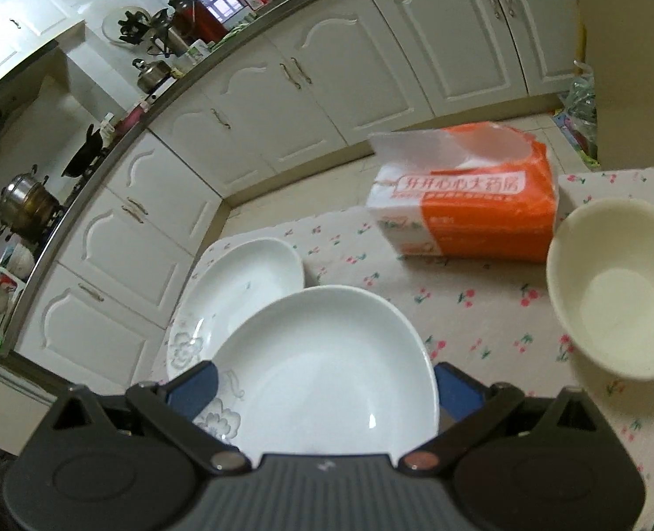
### What's the depth of point 507,55 in this frame?
768 mm

### Is the distance from the camera to point 214,152 greater than the distance to point 77,354? True or false?
true

### Is point 250,94 at a shallower depth than point 419,77? True or false?
false

### How far does the camera sit from point 296,28?
858 mm

### camera to point 447,270 distance pls
224 mm

